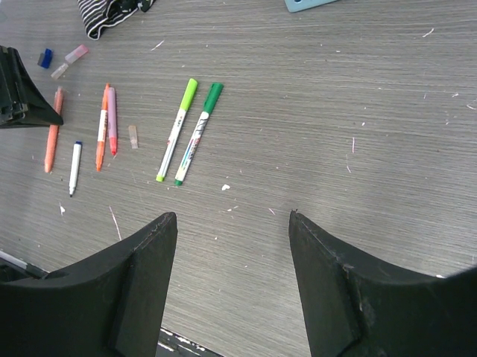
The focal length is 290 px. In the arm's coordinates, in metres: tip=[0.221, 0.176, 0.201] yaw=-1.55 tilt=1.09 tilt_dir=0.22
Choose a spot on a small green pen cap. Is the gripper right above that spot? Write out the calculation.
Small green pen cap: pixel (216, 88)
Going straight down, the gripper lands at: (295, 226)
Offset right in the image ≈ -0.090 m
Offset up in the image ≈ 0.174 m
Image right, in the arm's axes = (cos(yaw), sin(yaw)) = (cos(-1.55), sin(-1.55)) = (0.021, -1.000)
Image up, in the arm's axes = (-sin(yaw), cos(yaw)) = (1.000, 0.021)
Move = offset right · image right + offset up · image up = -0.090 · (0.021, -1.000) + 0.174 · (1.000, 0.021) = (0.172, 0.094) m
Goal = tip + move = (0.221, 0.176) + (0.172, 0.094) = (0.393, 0.270) m
Distance to move = √(0.172² + 0.094²) = 0.196 m
Lined up (within 0.02 m)? 0.196 ≥ 0.02, so no
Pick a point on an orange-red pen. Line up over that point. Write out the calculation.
Orange-red pen: pixel (103, 118)
Going straight down, the gripper lands at: (295, 226)
Offset right in the image ≈ -0.278 m
Offset up in the image ≈ 0.163 m
Image right, in the arm's axes = (cos(yaw), sin(yaw)) = (cos(-1.55), sin(-1.55)) = (0.021, -1.000)
Image up, in the arm's axes = (-sin(yaw), cos(yaw)) = (1.000, 0.021)
Move = offset right · image right + offset up · image up = -0.278 · (0.021, -1.000) + 0.163 · (1.000, 0.021) = (0.157, 0.281) m
Goal = tip + move = (0.221, 0.176) + (0.157, 0.281) = (0.378, 0.457) m
Distance to move = √(0.157² + 0.281²) = 0.322 m
Already lined up (within 0.02 m)? 0.322 ≥ 0.02, so no
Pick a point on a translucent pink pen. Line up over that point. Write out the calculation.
Translucent pink pen: pixel (112, 93)
Going straight down, the gripper lands at: (295, 226)
Offset right in the image ≈ -0.264 m
Offset up in the image ≈ 0.202 m
Image right, in the arm's axes = (cos(yaw), sin(yaw)) = (cos(-1.55), sin(-1.55)) = (0.021, -1.000)
Image up, in the arm's axes = (-sin(yaw), cos(yaw)) = (1.000, 0.021)
Move = offset right · image right + offset up · image up = -0.264 · (0.021, -1.000) + 0.202 · (1.000, 0.021) = (0.196, 0.268) m
Goal = tip + move = (0.221, 0.176) + (0.196, 0.268) = (0.417, 0.444) m
Distance to move = √(0.196² + 0.268²) = 0.332 m
Already lined up (within 0.02 m)? 0.332 ≥ 0.02, so no
